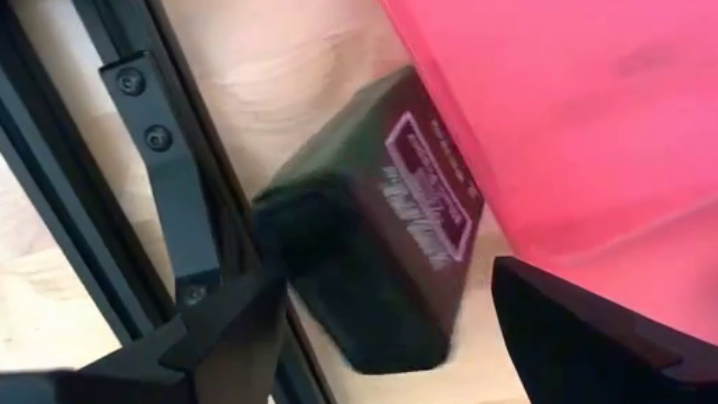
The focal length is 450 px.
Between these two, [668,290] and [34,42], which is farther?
[668,290]

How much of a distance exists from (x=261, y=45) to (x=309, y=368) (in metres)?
0.148

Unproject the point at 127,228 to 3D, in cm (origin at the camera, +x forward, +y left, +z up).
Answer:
(19.9, 10.5, -1.2)

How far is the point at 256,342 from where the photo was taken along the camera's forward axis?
8.1 cm

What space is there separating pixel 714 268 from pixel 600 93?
0.312 feet

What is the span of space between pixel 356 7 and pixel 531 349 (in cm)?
12.7

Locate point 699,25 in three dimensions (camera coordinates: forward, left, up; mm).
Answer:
(157, -117, 61)

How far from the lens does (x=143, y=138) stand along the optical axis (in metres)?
0.156

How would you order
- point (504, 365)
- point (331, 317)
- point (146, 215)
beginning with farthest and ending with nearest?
point (504, 365) → point (146, 215) → point (331, 317)

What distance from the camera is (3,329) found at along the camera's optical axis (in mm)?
232

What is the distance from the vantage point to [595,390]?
0.070 metres

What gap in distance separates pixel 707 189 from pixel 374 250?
6.28 inches

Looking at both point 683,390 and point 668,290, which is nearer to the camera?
point 683,390

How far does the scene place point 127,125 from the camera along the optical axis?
154mm

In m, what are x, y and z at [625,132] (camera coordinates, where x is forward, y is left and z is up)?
(0.174, -0.101, 0.026)

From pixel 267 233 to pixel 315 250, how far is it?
11 millimetres

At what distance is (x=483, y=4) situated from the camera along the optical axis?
0.515 ft

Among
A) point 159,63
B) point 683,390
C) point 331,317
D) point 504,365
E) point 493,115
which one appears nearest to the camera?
point 683,390

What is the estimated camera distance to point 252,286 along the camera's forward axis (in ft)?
0.273

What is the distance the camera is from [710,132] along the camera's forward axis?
0.564 feet

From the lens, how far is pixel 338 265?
0.099 metres

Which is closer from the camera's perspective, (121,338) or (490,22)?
(490,22)

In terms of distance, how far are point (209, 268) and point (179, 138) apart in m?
0.047
